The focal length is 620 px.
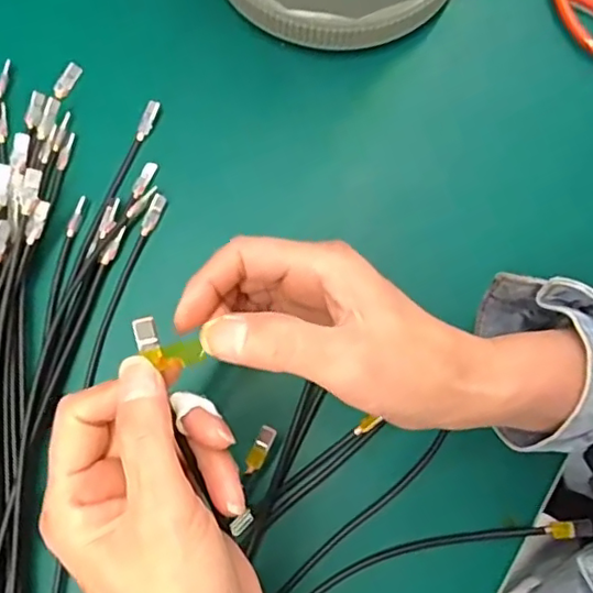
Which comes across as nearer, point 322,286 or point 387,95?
point 322,286

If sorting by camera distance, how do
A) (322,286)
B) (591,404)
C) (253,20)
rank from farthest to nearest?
1. (253,20)
2. (591,404)
3. (322,286)

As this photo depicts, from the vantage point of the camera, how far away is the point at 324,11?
0.353 meters

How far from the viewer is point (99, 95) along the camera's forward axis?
14.69 inches

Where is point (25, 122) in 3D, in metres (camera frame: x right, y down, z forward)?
(-0.161, -0.104, 0.367)

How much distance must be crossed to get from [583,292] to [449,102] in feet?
0.542

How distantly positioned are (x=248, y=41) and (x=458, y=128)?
14.3 centimetres

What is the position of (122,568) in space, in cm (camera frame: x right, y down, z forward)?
(-5.8, 9.0, 21.4)

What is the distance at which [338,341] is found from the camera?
0.720ft

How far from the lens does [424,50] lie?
1.275ft

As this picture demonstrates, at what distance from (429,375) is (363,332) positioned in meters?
0.031

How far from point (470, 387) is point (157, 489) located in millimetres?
121

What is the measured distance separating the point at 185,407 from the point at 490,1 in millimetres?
325

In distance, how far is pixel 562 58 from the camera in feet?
1.280

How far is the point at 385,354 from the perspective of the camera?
22.7 cm

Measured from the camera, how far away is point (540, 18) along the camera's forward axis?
1.282 ft

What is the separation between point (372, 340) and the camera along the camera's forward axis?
0.743 feet

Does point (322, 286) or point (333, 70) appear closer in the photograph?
point (322, 286)

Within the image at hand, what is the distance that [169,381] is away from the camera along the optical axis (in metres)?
0.237

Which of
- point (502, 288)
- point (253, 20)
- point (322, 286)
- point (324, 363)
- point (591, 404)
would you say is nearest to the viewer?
point (324, 363)

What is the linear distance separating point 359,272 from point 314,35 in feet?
0.631

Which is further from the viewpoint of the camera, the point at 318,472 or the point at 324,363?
the point at 318,472

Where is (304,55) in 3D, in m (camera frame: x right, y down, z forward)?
(0.005, -0.151, 0.381)
